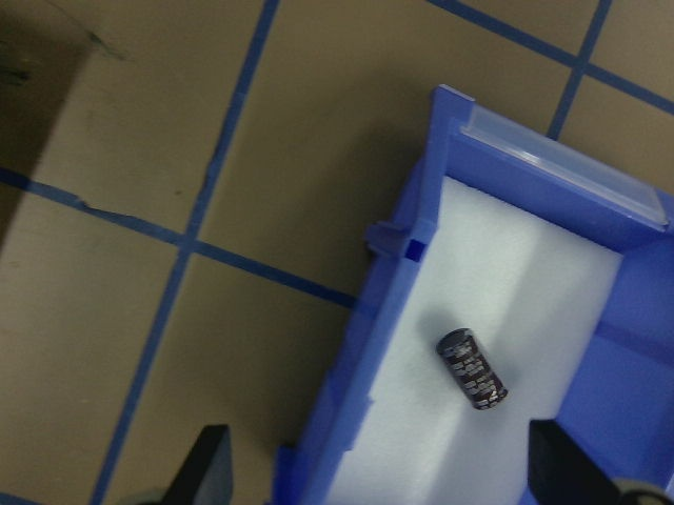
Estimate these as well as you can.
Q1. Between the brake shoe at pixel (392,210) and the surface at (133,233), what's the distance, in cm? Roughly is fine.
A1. I don't see the brake shoe anywhere in the frame.

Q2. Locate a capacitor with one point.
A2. (472,368)

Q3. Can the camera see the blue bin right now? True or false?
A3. True.

